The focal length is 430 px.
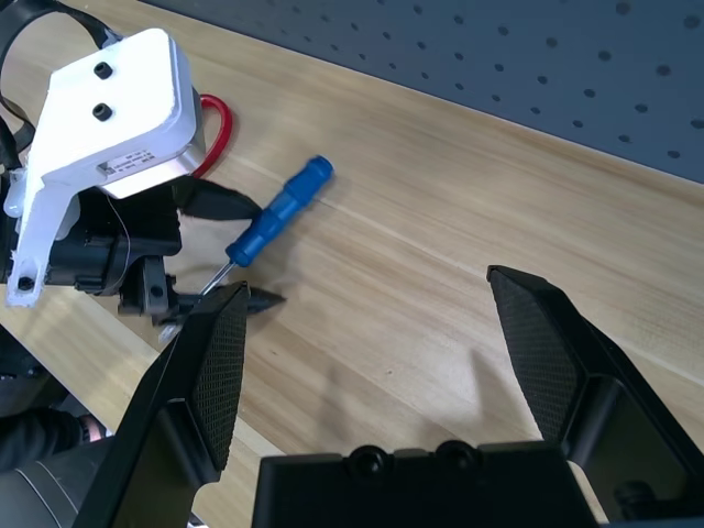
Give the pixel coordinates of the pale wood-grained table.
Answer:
(385,220)

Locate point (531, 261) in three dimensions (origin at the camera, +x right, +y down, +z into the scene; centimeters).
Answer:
(11.3, -0.1, 26.2)

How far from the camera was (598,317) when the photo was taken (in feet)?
0.793

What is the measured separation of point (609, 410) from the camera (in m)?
0.082

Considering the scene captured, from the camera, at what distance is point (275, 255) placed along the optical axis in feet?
1.005

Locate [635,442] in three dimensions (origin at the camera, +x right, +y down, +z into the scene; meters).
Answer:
(0.051, 0.032, 0.076)

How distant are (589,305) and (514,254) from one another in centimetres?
5.0

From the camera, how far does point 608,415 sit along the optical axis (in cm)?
8.3

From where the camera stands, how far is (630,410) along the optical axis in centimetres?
7.8

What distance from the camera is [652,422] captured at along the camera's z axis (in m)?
0.073

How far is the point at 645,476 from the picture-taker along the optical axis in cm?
7.4

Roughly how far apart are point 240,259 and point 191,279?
5.6 centimetres

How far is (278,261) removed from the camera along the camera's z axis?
0.999 feet
